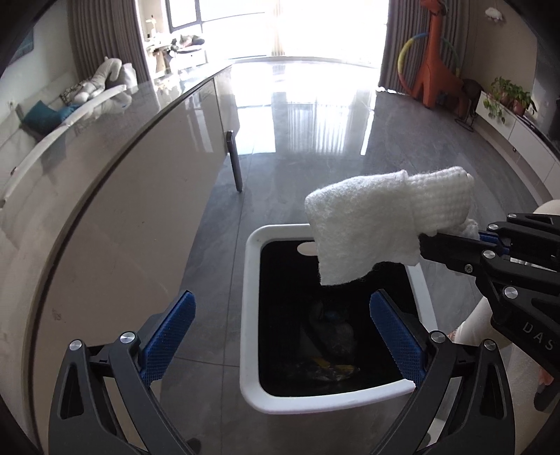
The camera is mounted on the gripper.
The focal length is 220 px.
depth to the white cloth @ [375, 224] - 0.096 m
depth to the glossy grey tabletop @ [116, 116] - 0.250 m
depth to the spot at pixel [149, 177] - 0.230 m
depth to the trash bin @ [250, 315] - 0.183 m
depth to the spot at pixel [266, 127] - 1.012 m
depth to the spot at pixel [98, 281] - 0.147 m
